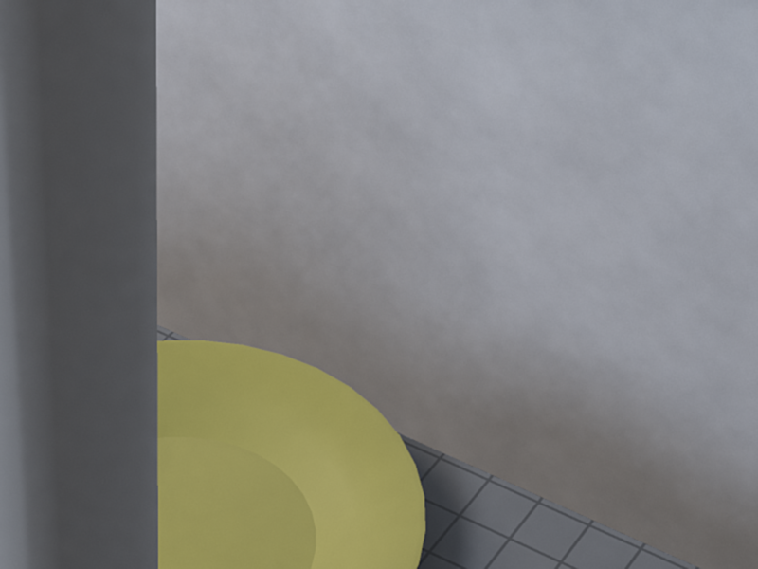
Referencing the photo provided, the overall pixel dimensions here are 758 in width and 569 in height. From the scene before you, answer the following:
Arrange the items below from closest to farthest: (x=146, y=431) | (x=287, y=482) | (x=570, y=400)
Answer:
(x=146, y=431)
(x=287, y=482)
(x=570, y=400)

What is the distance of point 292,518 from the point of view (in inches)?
40.30

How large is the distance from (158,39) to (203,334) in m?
0.238

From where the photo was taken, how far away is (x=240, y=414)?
106.9cm

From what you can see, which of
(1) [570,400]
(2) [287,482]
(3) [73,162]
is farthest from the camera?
(1) [570,400]

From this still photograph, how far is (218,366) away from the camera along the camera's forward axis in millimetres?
1083

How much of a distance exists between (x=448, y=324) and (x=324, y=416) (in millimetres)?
295

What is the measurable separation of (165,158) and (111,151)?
100.8cm

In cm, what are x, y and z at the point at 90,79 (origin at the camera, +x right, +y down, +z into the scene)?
(-5.1, -3.7, 38.7)

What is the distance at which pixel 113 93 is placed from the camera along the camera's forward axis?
1.293 feet

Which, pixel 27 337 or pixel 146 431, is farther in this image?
pixel 146 431

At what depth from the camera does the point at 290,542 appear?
1.012 m

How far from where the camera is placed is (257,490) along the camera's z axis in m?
1.037

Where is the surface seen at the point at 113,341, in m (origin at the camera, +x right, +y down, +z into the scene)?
(-0.052, 0.011, 0.427)

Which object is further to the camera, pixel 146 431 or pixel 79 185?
pixel 146 431

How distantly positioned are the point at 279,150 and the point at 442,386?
0.603ft

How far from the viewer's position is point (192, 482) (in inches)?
41.00

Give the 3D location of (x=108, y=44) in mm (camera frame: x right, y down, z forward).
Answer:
(-48, -43, 387)

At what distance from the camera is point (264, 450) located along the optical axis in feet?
3.464

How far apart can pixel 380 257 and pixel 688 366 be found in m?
0.210

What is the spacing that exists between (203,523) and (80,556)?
1.875 ft

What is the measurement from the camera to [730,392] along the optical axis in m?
1.241
